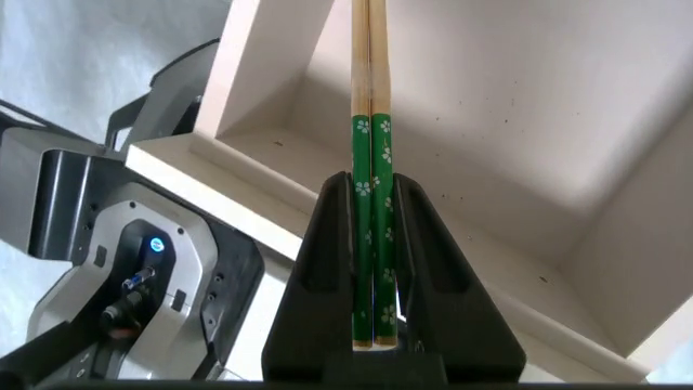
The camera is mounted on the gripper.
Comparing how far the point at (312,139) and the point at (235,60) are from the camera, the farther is the point at (312,139).
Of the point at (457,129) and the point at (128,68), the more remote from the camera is the point at (128,68).
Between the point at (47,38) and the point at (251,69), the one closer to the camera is the point at (251,69).
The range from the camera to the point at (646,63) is 291 mm.
